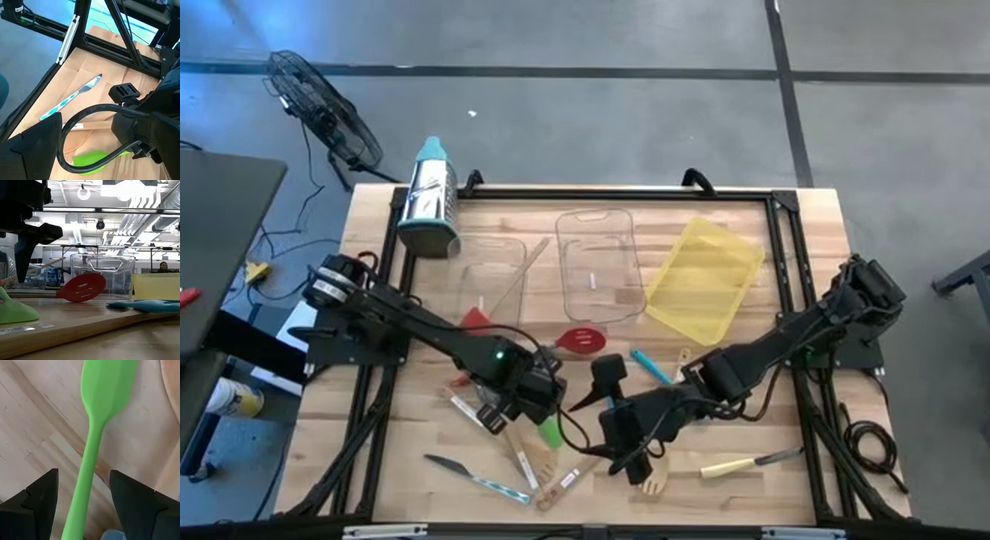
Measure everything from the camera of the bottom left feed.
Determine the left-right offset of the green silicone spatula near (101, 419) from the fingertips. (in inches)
Right: 0.6 inches.
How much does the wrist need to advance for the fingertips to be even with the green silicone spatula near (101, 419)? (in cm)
Approximately 2.9 centimeters.
